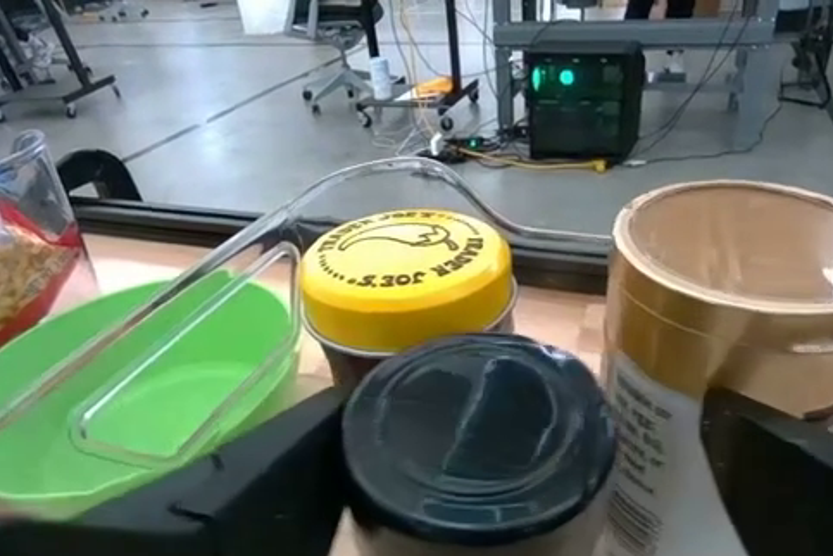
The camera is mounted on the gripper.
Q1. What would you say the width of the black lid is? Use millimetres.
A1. 42 mm

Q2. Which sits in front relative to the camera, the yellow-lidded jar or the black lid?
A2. The black lid

